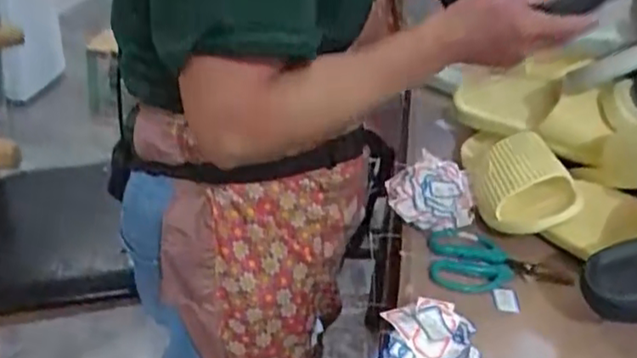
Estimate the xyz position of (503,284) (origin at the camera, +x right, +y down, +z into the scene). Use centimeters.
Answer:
(19.2, 11.0, 66.7)

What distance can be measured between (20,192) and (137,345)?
57.7cm

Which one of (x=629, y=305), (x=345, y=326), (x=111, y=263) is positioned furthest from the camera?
(x=345, y=326)

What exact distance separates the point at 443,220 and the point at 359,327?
4.096 ft

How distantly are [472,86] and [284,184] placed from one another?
1.218 feet

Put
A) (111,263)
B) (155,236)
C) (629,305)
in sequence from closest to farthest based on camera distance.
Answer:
(629,305), (155,236), (111,263)

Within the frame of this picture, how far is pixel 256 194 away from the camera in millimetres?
643

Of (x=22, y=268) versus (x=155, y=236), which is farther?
(x=22, y=268)

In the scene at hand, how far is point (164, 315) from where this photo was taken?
75.0 centimetres

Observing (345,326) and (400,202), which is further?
(345,326)

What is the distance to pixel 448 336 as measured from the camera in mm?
580

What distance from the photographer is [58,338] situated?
1564 mm

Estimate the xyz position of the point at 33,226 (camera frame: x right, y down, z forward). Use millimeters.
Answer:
(-527, 89, 1188)

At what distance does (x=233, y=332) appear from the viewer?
2.323 ft

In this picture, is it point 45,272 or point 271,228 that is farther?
point 45,272

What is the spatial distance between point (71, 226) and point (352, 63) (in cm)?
82.7

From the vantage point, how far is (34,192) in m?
1.174

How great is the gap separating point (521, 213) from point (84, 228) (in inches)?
31.71

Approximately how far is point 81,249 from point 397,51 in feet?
2.794

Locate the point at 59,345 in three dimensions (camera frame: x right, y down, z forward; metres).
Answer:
(-0.631, 0.407, 1.568)

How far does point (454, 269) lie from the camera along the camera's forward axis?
0.673m

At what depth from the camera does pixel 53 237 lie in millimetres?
1193

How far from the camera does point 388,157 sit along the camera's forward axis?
0.840 meters
